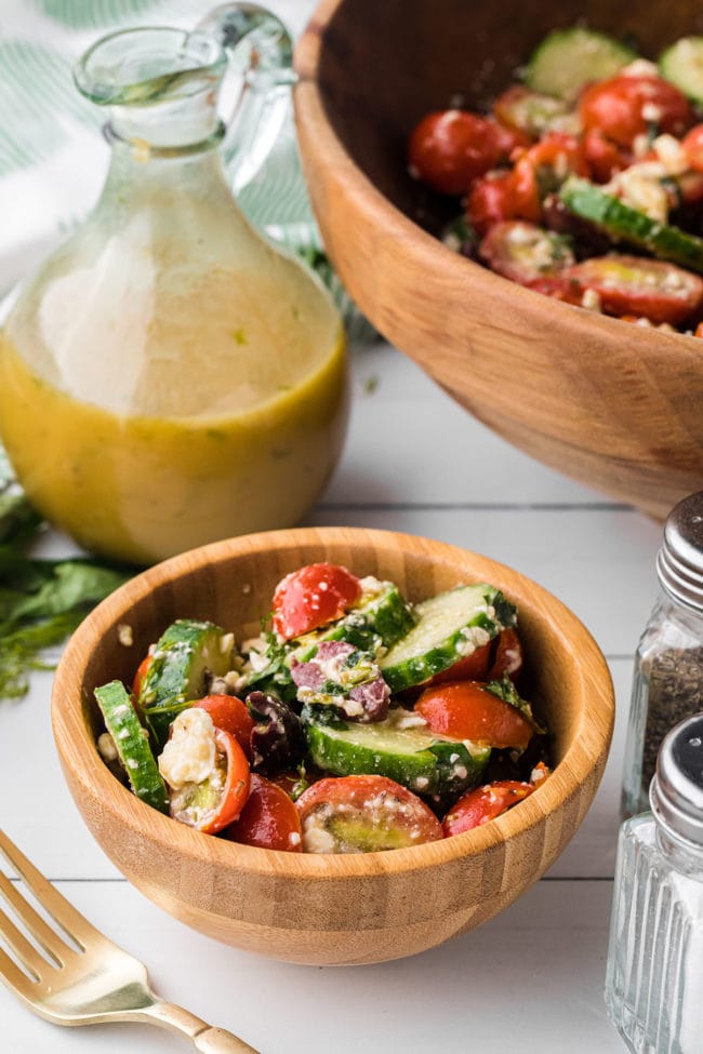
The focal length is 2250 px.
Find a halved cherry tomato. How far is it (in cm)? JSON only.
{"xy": [363, 816], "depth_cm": 58.5}
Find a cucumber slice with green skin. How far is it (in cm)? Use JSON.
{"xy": [397, 756], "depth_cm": 59.7}
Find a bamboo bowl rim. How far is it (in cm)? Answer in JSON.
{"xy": [329, 865], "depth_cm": 55.9}
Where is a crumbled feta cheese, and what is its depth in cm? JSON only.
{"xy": [189, 749], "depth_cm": 59.4}
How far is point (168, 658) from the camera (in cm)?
63.4
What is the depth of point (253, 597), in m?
0.68
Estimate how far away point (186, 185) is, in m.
0.75
